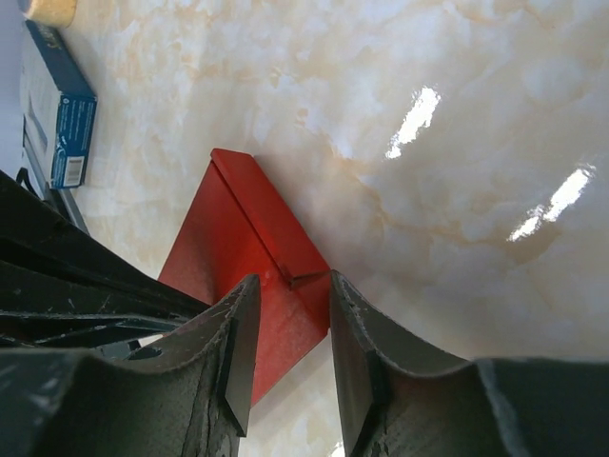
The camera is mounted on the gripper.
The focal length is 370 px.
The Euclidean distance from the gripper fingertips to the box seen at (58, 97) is 34.6 cm.
